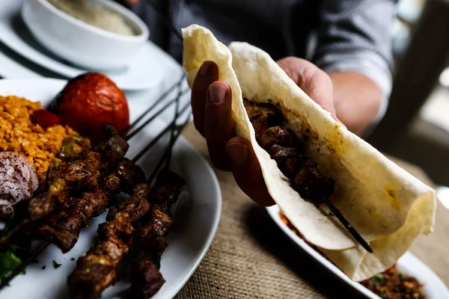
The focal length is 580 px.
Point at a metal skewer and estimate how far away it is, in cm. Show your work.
Location: (348, 226)
Endpoints: (323, 198), (372, 253)
Span in pixels = √((372 − 323)² + (253 − 198)²) = 74 px
Actual span ≈ 4.8 cm
Depth = focal length × actual span ÷ span in pixels = 580 × 4.8 ÷ 74 = 37.6 cm
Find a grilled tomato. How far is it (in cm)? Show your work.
Location: (93, 105)
Endpoints: (57, 96), (129, 116)
Span in pixels = √((129 − 57)² + (116 − 96)²) = 75 px
Actual span ≈ 6.4 cm
Depth = focal length × actual span ÷ span in pixels = 580 × 6.4 ÷ 75 = 49.5 cm
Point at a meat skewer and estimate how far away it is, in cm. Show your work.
Location: (294, 160)
Endpoints: (245, 99), (369, 251)
Span in pixels = √((369 − 245)² + (251 − 99)²) = 196 px
Actual span ≈ 14.3 cm
Depth = focal length × actual span ÷ span in pixels = 580 × 14.3 ÷ 196 = 42.3 cm
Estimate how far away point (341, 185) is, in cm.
41.6
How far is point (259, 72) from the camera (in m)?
0.477
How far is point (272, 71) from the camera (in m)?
0.460
